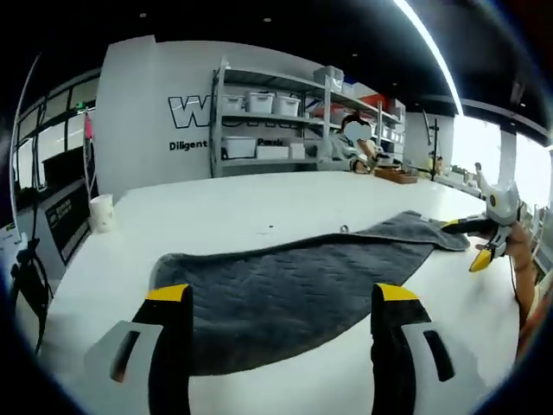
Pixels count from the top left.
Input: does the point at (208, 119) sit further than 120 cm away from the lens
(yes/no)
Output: Yes
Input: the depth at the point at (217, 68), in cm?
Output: ~193.2 cm
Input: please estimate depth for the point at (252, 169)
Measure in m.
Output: ~2.634 m
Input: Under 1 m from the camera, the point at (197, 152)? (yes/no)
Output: No
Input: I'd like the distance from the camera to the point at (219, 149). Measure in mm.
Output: ~1814 mm
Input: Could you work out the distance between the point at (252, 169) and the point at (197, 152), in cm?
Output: ~84.4 cm
